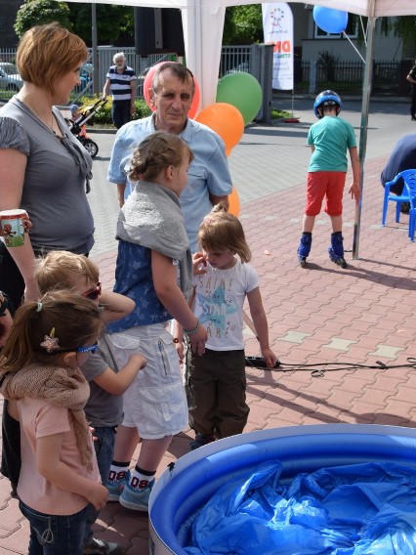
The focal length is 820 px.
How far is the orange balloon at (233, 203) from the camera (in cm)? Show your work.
Opposite edges: (235, 187), (234, 216)
True size: about 18.3 cm
Apparent size = sqrt((235 - 234)^2 + (216 - 187)^2) = 29 px
Depth = focal length * true size / apparent size = 820 * 18.3 / 29 = 517.4 cm
